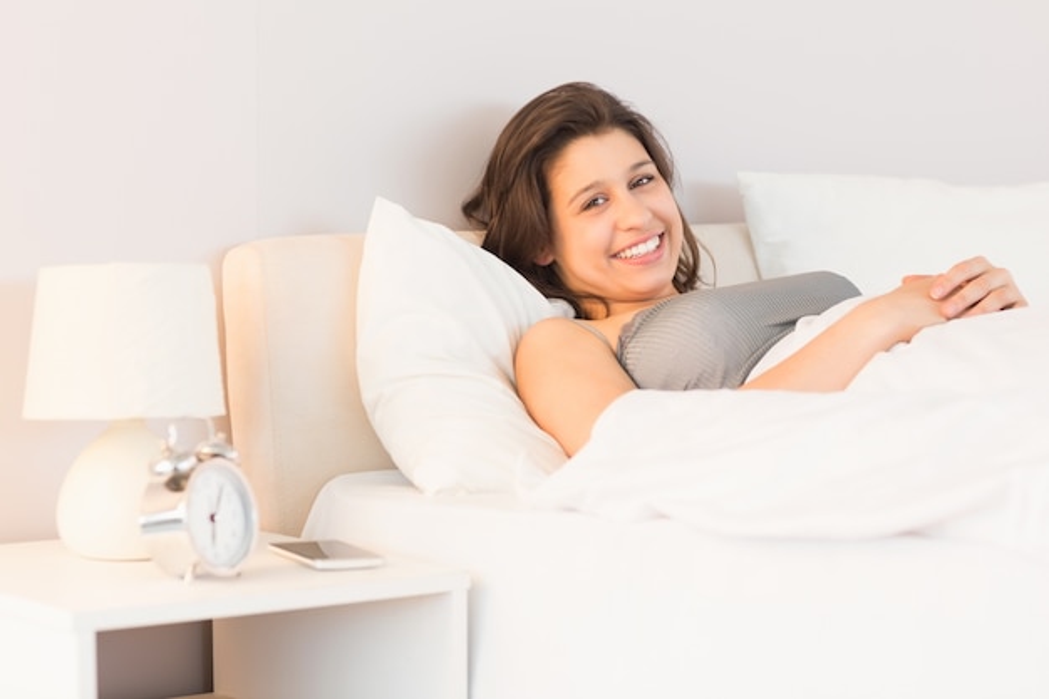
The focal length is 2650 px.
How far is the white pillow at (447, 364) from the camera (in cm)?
312.6
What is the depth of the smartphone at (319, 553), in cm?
282.6
